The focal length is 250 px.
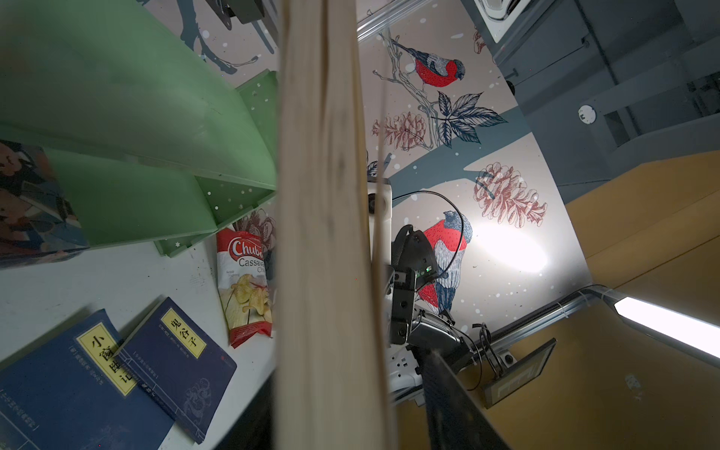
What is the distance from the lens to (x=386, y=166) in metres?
0.801

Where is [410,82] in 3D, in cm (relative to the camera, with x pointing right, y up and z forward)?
(16.1, 39.7, 78.8)

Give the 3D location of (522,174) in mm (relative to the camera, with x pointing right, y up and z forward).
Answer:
(498, 126, 768)

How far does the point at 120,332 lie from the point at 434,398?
0.477m

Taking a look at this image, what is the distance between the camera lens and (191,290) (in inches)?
20.51

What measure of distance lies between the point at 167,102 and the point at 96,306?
31.2 cm

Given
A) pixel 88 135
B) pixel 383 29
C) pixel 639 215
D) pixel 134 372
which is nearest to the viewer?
pixel 88 135

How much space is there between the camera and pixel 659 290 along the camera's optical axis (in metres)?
0.848

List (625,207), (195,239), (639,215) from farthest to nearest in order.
(625,207), (639,215), (195,239)

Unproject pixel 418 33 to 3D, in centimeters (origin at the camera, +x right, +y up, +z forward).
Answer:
(18.6, 54.1, 78.7)

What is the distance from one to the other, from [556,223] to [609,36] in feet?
8.155

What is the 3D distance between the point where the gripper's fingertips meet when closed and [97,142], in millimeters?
177

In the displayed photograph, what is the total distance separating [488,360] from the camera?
80.9 centimetres

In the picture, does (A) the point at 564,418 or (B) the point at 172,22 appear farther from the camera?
(A) the point at 564,418

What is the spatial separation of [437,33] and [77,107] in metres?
0.893

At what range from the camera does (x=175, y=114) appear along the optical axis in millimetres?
236

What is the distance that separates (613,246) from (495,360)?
624mm

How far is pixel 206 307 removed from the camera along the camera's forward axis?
53.9 cm

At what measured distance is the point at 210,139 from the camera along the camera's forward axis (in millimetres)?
281

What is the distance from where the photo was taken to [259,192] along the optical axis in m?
0.485

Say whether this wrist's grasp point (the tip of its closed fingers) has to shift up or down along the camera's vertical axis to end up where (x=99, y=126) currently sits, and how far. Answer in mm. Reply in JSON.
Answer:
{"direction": "up", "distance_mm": 101}

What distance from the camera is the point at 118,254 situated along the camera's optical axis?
41.6 centimetres

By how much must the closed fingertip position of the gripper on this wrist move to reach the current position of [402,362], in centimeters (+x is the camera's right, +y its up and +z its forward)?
(8.9, -22.1, 42.0)

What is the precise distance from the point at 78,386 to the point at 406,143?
31.33 inches

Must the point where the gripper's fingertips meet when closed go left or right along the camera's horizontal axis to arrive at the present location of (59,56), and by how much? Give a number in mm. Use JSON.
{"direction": "left", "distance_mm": 169}

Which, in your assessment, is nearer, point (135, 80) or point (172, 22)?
point (135, 80)
